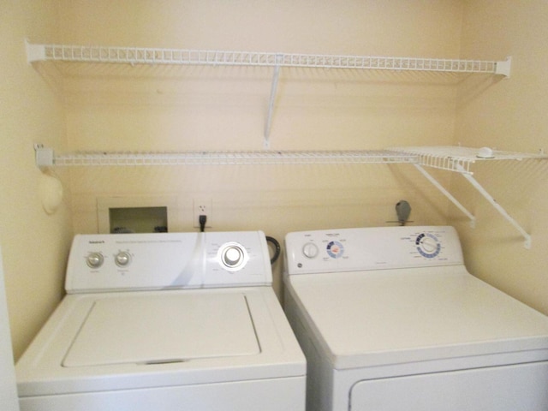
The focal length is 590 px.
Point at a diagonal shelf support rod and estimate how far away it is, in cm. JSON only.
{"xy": [271, 104], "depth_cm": 196.0}
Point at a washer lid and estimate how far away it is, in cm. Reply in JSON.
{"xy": [163, 330], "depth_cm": 166.4}
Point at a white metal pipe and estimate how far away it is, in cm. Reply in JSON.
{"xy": [499, 209], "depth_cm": 185.8}
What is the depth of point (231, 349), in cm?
156.7
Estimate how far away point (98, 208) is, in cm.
205.8
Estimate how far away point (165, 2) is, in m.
1.99
